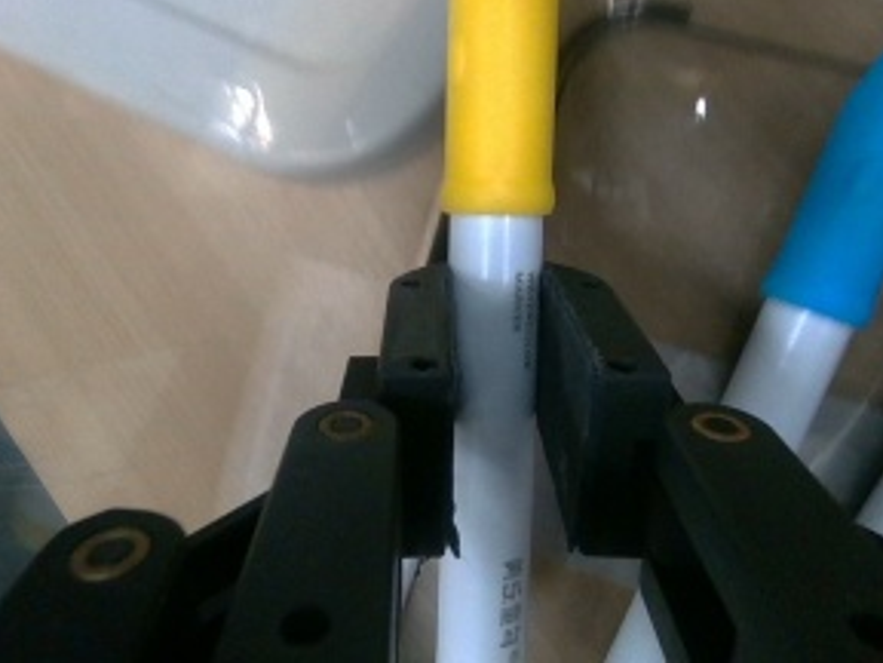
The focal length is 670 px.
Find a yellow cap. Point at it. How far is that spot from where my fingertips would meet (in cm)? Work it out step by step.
Where the fingertips would meet: at (480, 332), depth ≈ 11.2 cm
Yellow cap: at (504, 26), depth ≈ 9.3 cm
Forward = object depth − fingertip depth = 9.3 − 11.2 = -1.9 cm
Right of the fingertips ≈ 0.2 cm
Down from the fingertips ≈ -4.4 cm
Distance = √(forward² + right² + down²) = √((-1.9)² + 0.2² + (-4.4)²) = 4.8 cm
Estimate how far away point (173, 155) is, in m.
0.159
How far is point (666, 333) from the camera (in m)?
0.135
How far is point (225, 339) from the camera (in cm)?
16.0
